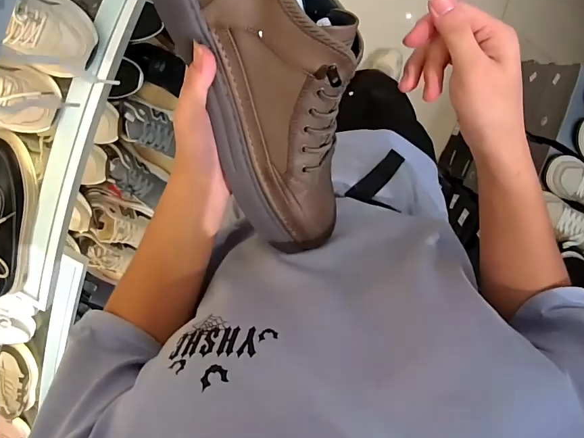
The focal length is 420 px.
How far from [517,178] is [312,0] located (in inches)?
7.81

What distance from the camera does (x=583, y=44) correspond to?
131.5 cm

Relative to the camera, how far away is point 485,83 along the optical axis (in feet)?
0.751

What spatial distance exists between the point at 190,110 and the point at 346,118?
2.118 feet

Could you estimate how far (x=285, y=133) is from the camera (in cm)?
28.2

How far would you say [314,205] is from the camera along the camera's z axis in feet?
1.078

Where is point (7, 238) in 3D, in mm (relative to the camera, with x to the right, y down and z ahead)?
(-435, 47, 531)

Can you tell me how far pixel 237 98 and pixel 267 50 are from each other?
0.150 feet

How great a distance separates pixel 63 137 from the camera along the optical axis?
0.541 m

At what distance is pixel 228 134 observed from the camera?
0.978 ft

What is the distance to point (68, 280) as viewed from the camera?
83.3 cm

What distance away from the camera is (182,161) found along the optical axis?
309mm

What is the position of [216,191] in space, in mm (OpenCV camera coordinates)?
(-61, -22, 333)

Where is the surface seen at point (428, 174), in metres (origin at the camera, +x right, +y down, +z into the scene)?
(0.194, -0.060, 0.567)

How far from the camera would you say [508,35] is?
0.226 meters
